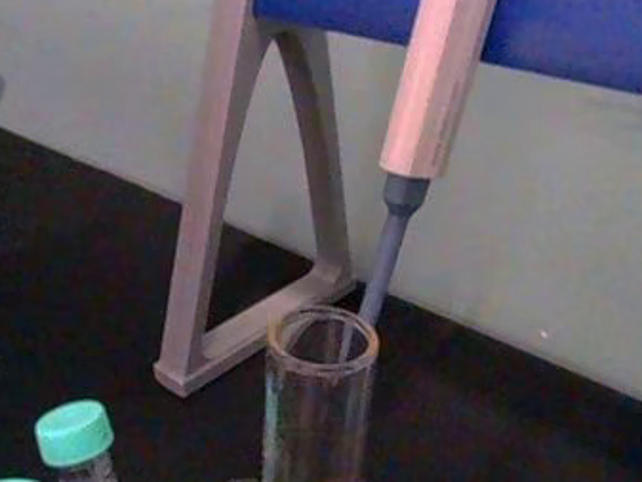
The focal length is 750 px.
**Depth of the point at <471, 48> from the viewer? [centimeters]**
27.8 centimeters.

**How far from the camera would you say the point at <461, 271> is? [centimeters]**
48.7 centimeters.

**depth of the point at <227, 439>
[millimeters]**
389 millimeters.

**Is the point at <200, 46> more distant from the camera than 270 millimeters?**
Yes.

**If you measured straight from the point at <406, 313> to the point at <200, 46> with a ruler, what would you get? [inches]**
9.9 inches.

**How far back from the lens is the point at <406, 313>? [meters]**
0.503 meters.

